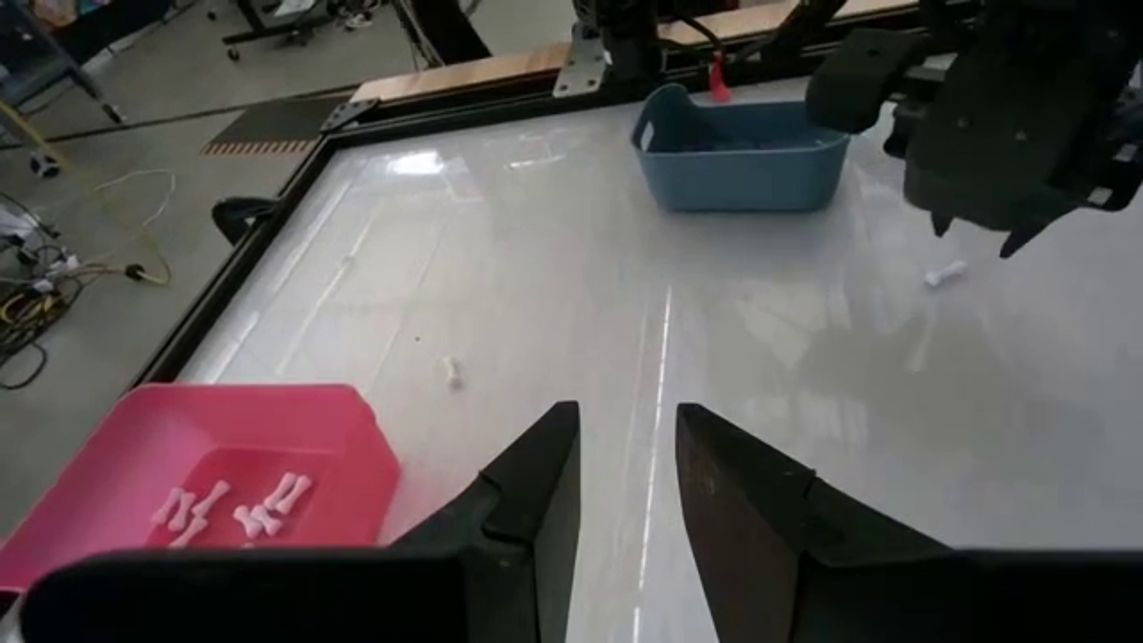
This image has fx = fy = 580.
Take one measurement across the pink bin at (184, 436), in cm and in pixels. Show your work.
Actual span ≈ 19.3 cm
Opposite edges: (47, 493), (387, 448)
Span in pixels = sqrt((387 - 47)^2 + (493 - 448)^2) = 343 px
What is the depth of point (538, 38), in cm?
281.1
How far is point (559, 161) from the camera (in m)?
0.545
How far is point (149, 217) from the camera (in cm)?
267.8
